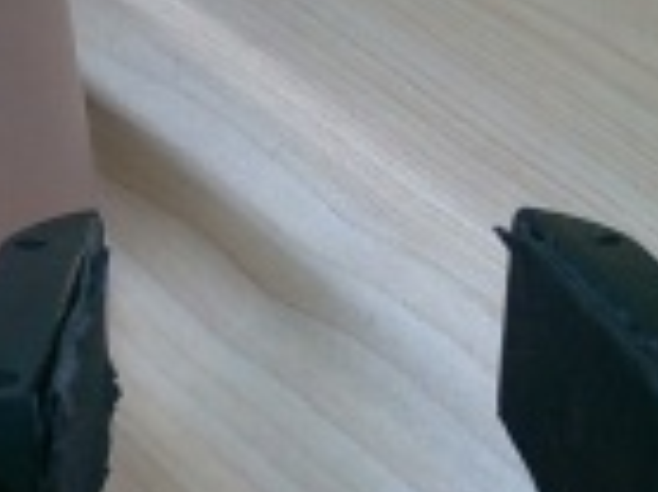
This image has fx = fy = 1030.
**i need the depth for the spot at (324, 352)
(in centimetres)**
23.0 cm

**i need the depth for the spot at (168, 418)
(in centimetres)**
21.9 cm

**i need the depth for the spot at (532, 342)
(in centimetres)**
9.6 cm

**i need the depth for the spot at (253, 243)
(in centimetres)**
24.2 cm

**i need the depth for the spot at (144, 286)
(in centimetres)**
23.4 cm

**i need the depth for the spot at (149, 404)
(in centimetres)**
22.0 cm

